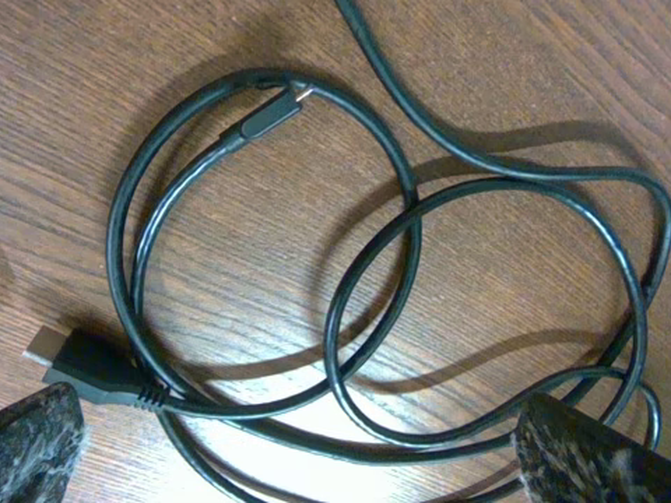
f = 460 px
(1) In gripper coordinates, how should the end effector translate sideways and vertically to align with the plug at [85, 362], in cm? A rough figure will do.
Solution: left by 8 cm / down by 3 cm
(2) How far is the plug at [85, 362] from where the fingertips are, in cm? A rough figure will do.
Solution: 10 cm
